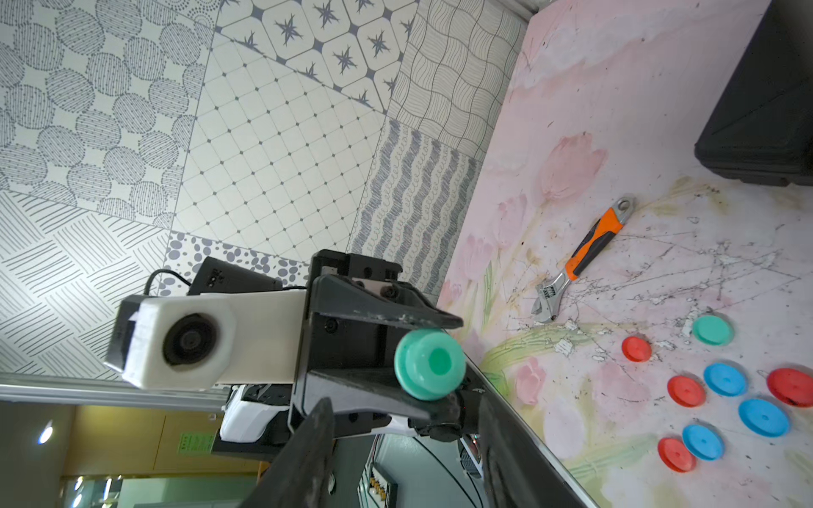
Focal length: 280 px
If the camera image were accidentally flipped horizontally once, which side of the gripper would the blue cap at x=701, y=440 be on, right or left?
left
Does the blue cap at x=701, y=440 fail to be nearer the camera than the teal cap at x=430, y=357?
yes
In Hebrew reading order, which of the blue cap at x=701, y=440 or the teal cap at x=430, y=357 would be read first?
the blue cap
